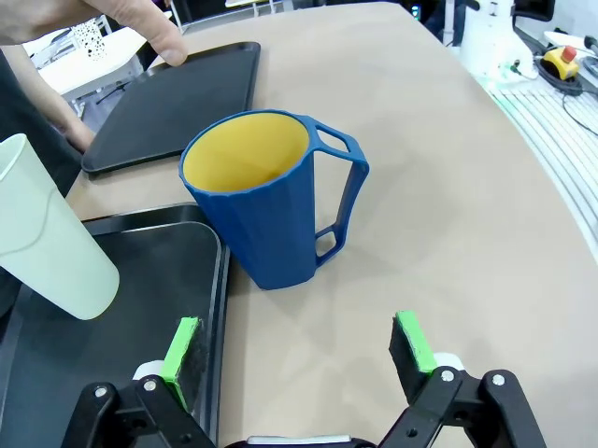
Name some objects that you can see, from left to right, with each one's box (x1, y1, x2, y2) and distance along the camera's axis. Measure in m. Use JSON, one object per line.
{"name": "black tray", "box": [0, 204, 230, 448], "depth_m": 0.287}
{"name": "black tray", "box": [81, 42, 260, 175], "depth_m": 0.472}
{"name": "blue mug", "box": [179, 110, 369, 289], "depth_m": 0.241}

